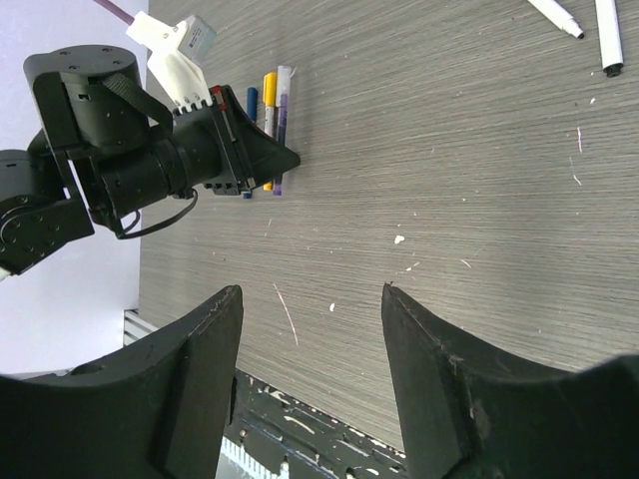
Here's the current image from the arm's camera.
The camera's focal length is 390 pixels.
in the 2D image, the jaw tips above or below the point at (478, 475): Above
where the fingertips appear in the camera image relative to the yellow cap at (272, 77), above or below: Below
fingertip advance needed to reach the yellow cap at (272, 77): 14.5 inches
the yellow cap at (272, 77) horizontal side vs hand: Left
